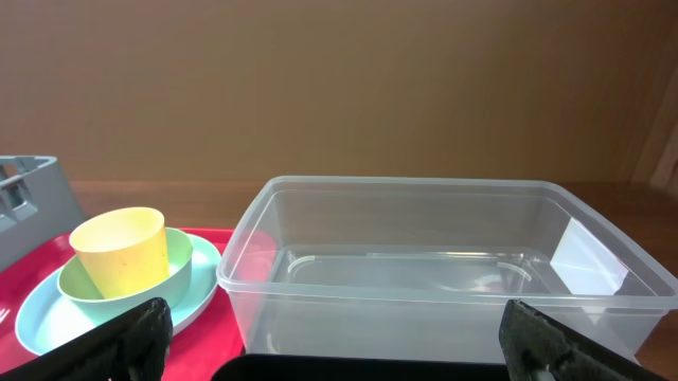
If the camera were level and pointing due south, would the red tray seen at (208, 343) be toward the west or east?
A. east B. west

A. east

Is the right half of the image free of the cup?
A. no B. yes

B. yes

